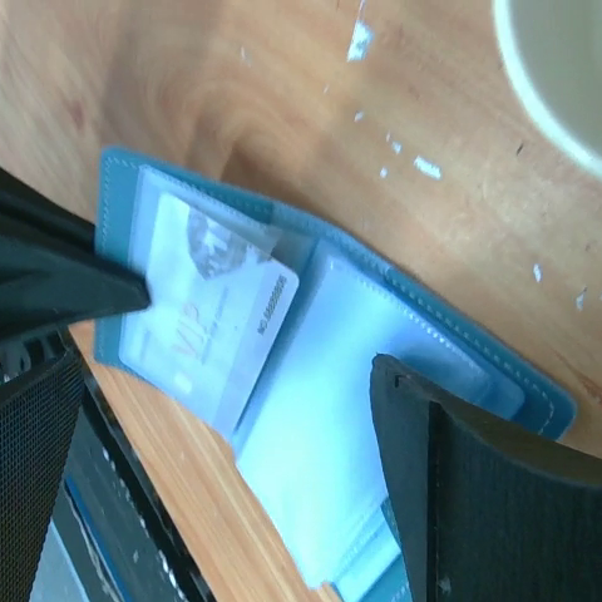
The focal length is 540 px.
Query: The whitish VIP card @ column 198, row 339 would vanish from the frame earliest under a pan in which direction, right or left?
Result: right
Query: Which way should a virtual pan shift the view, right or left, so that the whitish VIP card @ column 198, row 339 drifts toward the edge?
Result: right
